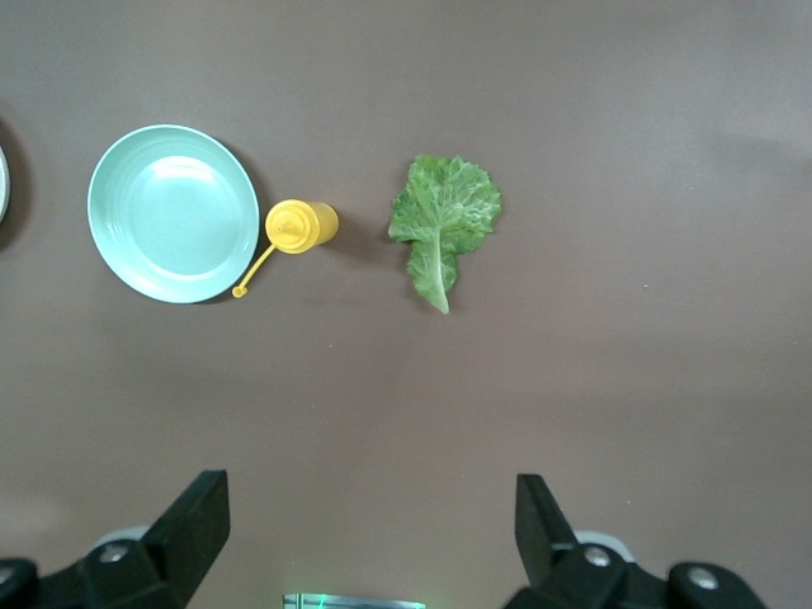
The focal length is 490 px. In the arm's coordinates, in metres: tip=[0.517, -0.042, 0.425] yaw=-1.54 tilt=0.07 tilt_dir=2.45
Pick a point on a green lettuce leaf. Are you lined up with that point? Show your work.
Green lettuce leaf: at (449, 202)
Going straight down, the gripper lands at: (414, 295)
Offset right in the image ~ 0.041 m
Offset up in the image ~ 0.108 m
Image right, in the arm's axes = (cos(yaw), sin(yaw)) = (cos(-1.54), sin(-1.54)) = (0.031, -1.000)
Image up, in the arm's axes = (-sin(yaw), cos(yaw)) = (1.000, 0.031)
Move = offset right * image right + offset up * image up = 0.041 * (0.031, -1.000) + 0.108 * (1.000, 0.031) = (0.109, -0.038) m
Target = tip + move = (0.517, -0.042) + (0.109, -0.038) = (0.626, -0.080) m
Distance to move = sqrt(0.109**2 + (-0.038)**2) = 0.115 m
Lined up (within 0.02 m)? 0.115 >= 0.02, so no
